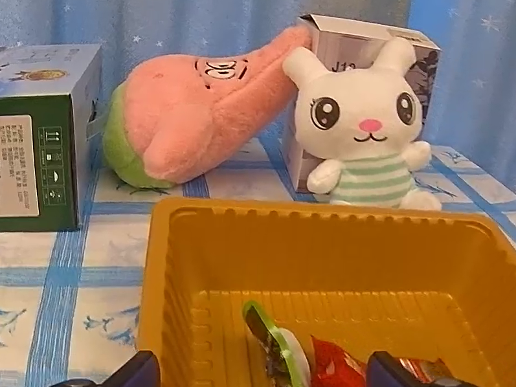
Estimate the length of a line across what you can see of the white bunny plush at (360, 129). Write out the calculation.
True size ≈ 12.1 cm
Endpoints: (297, 140), (421, 119)
Size in pixels = √((421 − 297)² + (140 − 119)²) = 126 px
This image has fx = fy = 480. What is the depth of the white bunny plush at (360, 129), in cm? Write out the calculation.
Distance = focal length × true size / size in pixels = 480 × 12.1 / 126 = 46.1 cm
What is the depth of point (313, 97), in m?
0.432
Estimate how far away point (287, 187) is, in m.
0.548
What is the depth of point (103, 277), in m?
0.374
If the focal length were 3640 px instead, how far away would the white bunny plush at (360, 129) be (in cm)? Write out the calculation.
Distance = focal length × true size / size in pixels = 3640 × 12.1 / 126 = 349.6 cm
